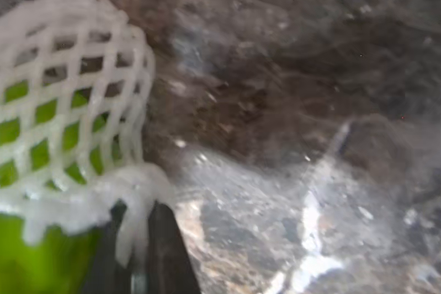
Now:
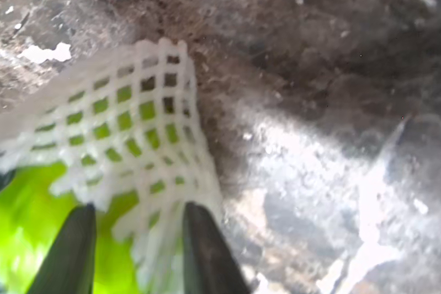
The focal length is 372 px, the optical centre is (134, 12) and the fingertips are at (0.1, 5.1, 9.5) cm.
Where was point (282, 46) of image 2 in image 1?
[214, 41]
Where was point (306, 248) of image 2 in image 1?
[246, 261]
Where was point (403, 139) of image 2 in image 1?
[348, 142]
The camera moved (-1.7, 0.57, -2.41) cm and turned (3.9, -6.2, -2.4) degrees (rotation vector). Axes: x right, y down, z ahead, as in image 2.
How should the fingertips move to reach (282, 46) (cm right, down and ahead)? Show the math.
Same point in image 1: (214, 41)
Lens distortion: small
With the camera's turn undone = (214, 41) rotated by (-3.9, 6.2, 2.4) degrees = (256, 72)
Disparity in x = 256 - 282 = -26 px
Pixels from centre = 256 - 134 = 122 px
Depth = (focal length · move right - pixels from centre · move ahead) / disparity = (372 · (-1.7) - 122 · (-2.41)) / (-26) = (-632.4 - (-294.02)) / (-26) = -338.38 / (-26) = 13.0 cm
Right of the camera = (x - centre x) · depth / focal length = (282 - 134) · 13.0 / 372 = 5.2 cm
Down from the camera = (y - centre y) · depth / focal length = (46 - 12) · 13.0 / 372 = 1.2 cm
From the fingertips = (right, down, depth) - fingertips = (5.2, 1.2, 13.0) - (0.1, 5.1, 9.5) = (5.1, -3.9, 3.5) cm
If I closed now, would that point be between the fingertips? no
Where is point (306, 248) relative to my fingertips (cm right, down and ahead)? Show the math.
Same point in image 1: (246, 261)
Lens distortion: small
With the camera's turn undone = (246, 261) rotated by (-3.9, 6.2, 2.4) degrees = (286, 316)
Disparity in y = 316 - 248 = 68 px
Pixels from centre = 316 - 12 = 304 px
Depth = (focal length · move down - pixels from centre · move ahead) / disparity = (372 · 0.57 - 304 · (-2.41)) / 68 = (212.04 - (-732.64)) / 68 = 944.68 / 68 = 13.9 cm
Right of the camera ≈ 6.4 cm
Down from the camera ≈ 8.2 cm
From the fingertips = (right, down, depth) - fingertips = (6.4, 8.2, 13.9) - (0.1, 5.1, 9.5) = (6.3, 3.1, 4.4) cm
If I closed now, would that point be between the fingertips? no
